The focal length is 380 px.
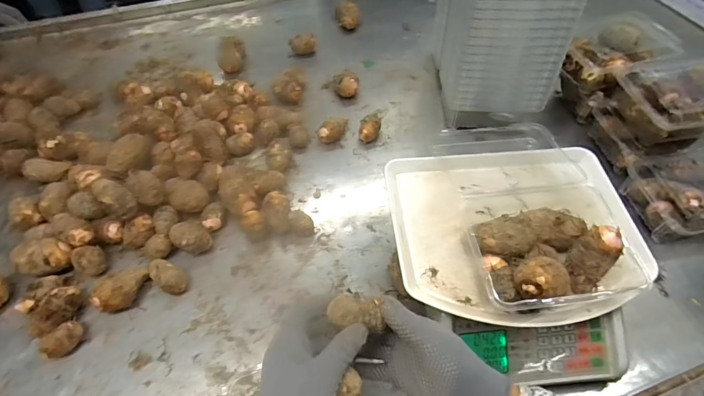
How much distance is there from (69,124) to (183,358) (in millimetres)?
535

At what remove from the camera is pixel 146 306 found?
0.537 meters

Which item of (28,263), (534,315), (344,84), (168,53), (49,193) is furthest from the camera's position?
(168,53)

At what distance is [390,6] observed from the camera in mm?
1006

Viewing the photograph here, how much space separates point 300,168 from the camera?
26.48 inches

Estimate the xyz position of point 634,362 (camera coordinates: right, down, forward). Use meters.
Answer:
(0.378, 0.219, 0.507)

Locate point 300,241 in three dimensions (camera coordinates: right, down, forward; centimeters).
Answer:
(-8.0, 6.7, 59.2)

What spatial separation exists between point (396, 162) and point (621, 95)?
0.443 metres

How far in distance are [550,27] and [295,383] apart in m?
0.599

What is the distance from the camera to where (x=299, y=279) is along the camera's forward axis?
0.550 meters

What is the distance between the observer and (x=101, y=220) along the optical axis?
565 mm

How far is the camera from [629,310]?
0.549m

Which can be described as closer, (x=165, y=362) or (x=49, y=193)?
(x=165, y=362)

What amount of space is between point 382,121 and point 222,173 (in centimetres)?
32.7

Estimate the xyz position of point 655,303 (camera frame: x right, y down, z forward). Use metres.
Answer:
(0.440, 0.153, 0.550)

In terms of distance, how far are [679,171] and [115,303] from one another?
860 mm

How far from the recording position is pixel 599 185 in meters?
0.519

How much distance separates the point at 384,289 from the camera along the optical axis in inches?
21.62

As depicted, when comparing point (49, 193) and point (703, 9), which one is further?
point (703, 9)

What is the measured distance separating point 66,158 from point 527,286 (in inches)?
30.23

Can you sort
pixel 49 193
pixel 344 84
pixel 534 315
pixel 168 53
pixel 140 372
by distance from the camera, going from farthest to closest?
pixel 168 53 → pixel 344 84 → pixel 49 193 → pixel 140 372 → pixel 534 315

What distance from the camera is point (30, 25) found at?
0.919 metres

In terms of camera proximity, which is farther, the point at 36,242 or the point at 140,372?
the point at 36,242
